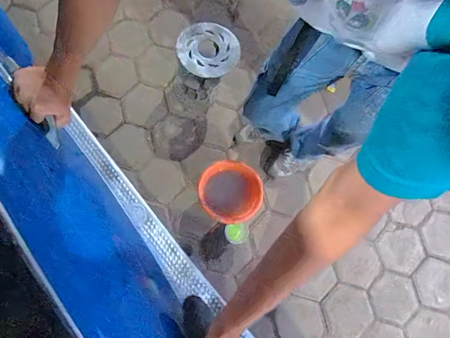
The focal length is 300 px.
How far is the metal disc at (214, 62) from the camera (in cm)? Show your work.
Edge pixels: (175, 50), (240, 50)
True size ≈ 24.7 cm
Apparent size = 240 − 175 = 65 px
Distance = focal length × true size ÷ apparent size = 300 × 24.7 ÷ 65 = 114.0 cm
